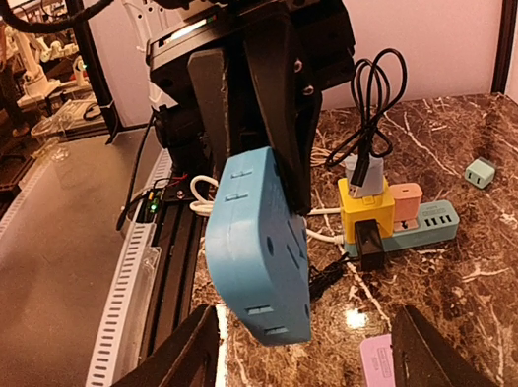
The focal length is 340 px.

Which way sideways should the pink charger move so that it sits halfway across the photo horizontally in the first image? left
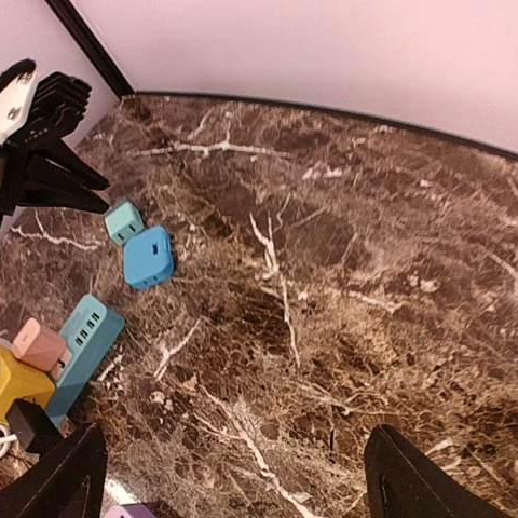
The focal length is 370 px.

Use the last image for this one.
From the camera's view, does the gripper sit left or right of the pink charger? right
